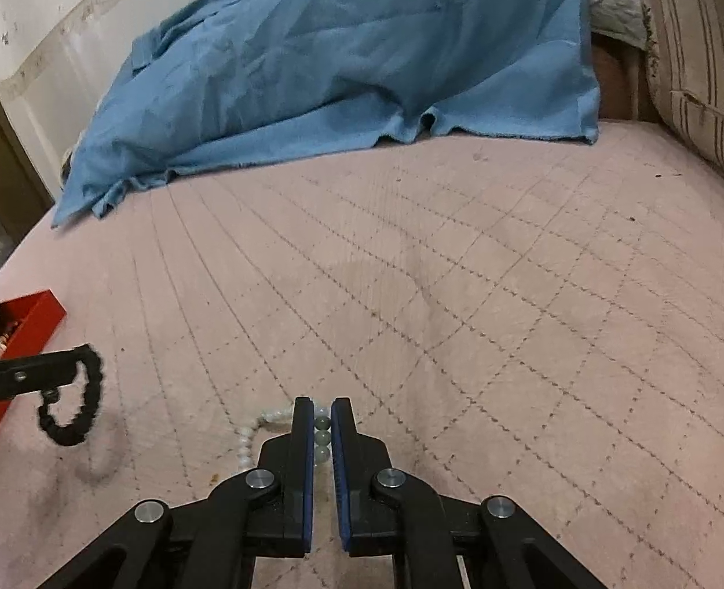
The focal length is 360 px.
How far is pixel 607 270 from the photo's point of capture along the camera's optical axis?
192 millimetres

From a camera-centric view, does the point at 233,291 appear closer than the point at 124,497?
No

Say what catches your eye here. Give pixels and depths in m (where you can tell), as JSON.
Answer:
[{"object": "pale beads", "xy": [321, 439]}, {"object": "red tray", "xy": [33, 320], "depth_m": 0.242}]

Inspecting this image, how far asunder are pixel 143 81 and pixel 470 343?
798 mm

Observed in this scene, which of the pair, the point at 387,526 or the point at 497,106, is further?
the point at 497,106

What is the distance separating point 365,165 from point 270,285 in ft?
0.635

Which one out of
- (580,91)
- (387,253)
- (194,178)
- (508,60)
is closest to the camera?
(387,253)

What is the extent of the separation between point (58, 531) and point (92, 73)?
1.189 metres

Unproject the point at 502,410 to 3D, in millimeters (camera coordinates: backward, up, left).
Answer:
(-148, -52, -66)

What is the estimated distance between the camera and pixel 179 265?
0.985ft

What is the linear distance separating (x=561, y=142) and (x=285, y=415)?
400 mm

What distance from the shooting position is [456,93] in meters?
0.418

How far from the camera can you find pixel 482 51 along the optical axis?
0.372m

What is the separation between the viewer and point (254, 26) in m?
0.381

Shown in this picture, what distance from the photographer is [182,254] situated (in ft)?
1.035

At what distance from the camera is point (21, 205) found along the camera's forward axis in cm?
80.7

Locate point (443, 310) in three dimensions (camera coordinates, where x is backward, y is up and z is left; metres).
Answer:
(-0.200, -0.009, -0.047)

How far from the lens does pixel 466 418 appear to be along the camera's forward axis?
0.492 feet
